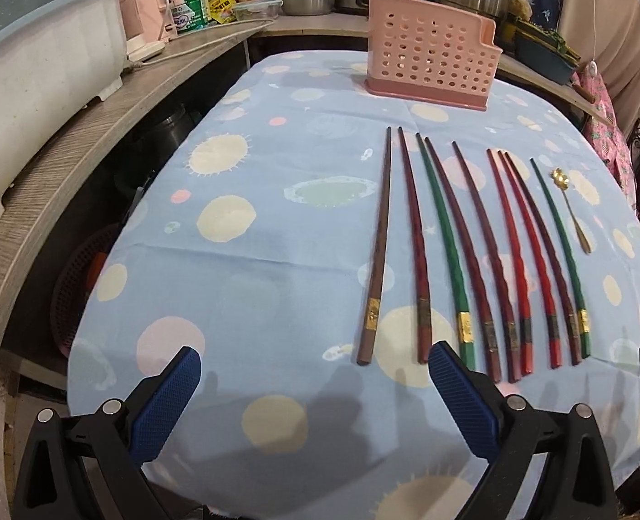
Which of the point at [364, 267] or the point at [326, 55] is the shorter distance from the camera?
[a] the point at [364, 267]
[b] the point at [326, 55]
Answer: a
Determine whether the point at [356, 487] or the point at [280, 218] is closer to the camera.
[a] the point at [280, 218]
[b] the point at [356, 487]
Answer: b
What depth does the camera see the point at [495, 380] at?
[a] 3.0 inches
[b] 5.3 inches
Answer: b
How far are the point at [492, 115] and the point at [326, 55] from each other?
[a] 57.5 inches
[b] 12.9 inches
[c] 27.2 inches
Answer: b
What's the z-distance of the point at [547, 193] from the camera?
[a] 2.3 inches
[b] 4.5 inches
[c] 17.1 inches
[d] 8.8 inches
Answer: d
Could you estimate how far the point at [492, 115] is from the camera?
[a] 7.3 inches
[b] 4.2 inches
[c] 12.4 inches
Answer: c
